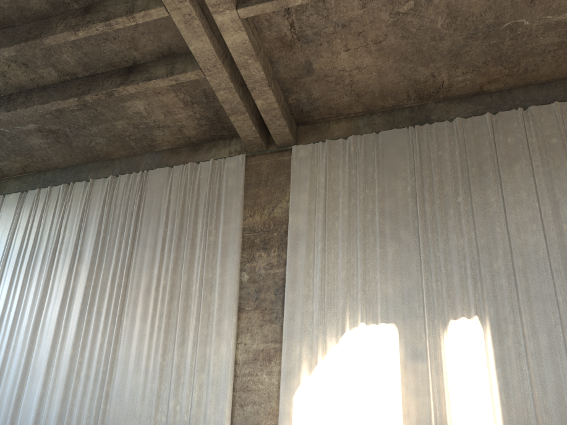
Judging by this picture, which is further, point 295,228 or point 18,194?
point 18,194

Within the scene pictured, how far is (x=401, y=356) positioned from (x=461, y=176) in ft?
12.1

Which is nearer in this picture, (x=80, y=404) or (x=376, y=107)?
(x=80, y=404)

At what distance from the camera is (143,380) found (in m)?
10.2

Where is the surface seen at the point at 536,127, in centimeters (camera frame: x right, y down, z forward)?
(479, -159, 1058)

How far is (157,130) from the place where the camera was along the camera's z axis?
12931mm

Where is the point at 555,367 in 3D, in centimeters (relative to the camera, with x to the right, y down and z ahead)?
(425, 241, 827)

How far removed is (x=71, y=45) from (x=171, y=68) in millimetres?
1972

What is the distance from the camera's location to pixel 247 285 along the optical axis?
428 inches

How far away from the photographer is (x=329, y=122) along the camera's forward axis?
489 inches

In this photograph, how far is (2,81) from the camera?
11.8m

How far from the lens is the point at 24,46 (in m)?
10.2

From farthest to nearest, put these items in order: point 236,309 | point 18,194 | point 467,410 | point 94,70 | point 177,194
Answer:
point 18,194 → point 177,194 → point 94,70 → point 236,309 → point 467,410

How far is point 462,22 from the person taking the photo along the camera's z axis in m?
10.1

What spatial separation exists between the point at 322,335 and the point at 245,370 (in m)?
1.62

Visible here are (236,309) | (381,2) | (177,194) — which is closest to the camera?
(381,2)

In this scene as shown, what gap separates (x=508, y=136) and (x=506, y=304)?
136 inches

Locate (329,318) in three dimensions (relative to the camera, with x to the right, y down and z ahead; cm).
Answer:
(85, 194, 979)

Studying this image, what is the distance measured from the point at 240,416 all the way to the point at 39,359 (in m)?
4.77

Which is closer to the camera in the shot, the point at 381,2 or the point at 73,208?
the point at 381,2

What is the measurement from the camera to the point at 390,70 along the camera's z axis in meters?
11.1

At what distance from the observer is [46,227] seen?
1318 cm

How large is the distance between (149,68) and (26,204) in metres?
5.40
